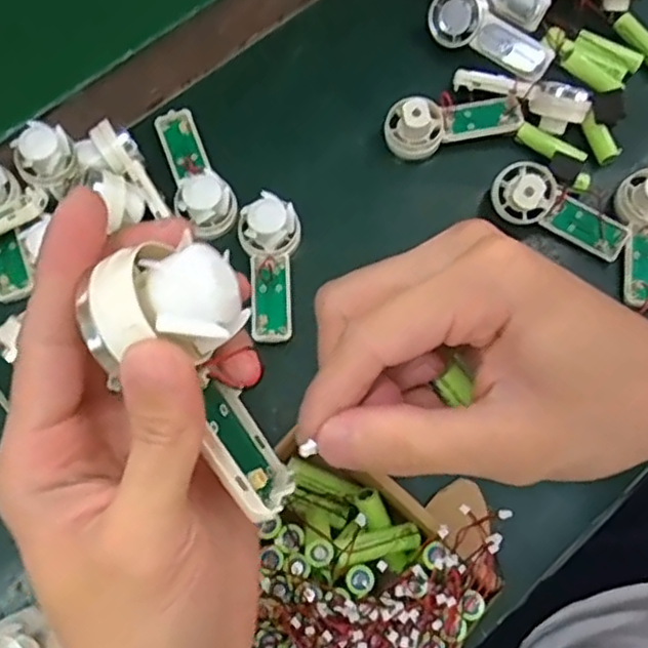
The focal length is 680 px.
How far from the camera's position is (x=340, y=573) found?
0.34m

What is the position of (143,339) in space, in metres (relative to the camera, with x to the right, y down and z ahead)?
(-0.048, 0.004, 0.178)

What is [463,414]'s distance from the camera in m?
0.20

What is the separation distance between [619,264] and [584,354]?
306mm

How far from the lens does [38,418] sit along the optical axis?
0.19 m

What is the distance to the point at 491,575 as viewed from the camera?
346 mm

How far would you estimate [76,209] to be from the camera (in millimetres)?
189

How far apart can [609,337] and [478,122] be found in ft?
1.03

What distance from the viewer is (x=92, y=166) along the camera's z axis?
1.374ft

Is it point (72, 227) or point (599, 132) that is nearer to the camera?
point (72, 227)

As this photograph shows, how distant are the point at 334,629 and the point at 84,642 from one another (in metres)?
0.17

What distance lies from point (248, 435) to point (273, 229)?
0.22 m

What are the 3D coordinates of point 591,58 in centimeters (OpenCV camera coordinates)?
(19.0, -18.9, 48.1)

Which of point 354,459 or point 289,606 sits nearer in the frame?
point 354,459

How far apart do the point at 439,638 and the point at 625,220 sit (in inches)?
11.37

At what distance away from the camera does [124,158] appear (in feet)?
1.40

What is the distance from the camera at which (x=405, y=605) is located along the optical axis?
0.34m

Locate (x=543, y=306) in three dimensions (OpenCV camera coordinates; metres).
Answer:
(0.060, -0.005, 0.185)

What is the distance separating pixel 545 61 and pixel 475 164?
8.5cm

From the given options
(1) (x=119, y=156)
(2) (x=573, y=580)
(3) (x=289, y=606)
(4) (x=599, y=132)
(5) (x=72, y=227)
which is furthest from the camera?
(2) (x=573, y=580)

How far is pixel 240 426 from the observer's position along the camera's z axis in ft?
0.73

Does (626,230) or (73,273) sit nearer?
(73,273)

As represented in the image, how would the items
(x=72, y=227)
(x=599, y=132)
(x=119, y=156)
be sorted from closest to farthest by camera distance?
(x=72, y=227)
(x=119, y=156)
(x=599, y=132)
